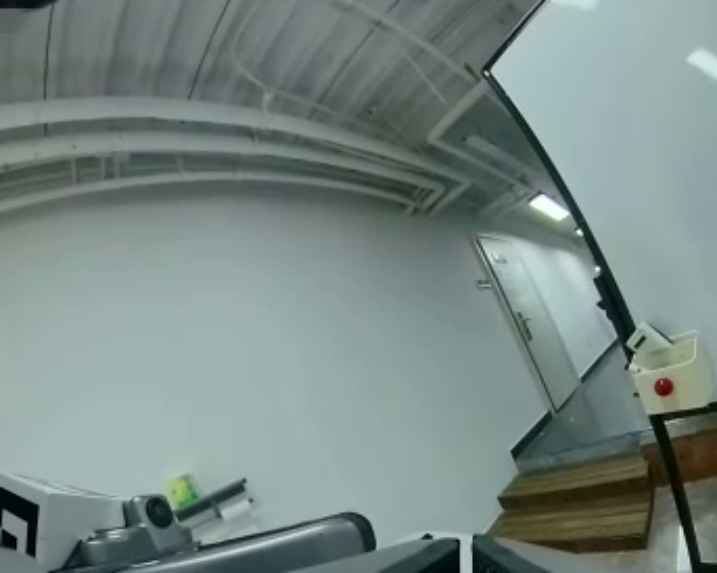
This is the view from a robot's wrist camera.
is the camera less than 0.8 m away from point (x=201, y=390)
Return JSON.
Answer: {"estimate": false}
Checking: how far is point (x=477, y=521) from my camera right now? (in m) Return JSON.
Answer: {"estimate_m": 1.5}
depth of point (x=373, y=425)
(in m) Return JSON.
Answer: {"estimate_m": 1.6}
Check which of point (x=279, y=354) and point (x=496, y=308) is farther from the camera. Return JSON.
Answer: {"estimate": "point (x=496, y=308)"}
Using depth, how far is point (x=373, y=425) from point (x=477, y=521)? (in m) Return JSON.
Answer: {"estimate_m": 0.9}
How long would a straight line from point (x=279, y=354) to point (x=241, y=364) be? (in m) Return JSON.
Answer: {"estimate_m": 0.2}
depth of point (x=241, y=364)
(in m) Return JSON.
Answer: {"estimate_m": 1.5}
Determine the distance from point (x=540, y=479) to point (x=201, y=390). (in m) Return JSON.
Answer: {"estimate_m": 2.0}
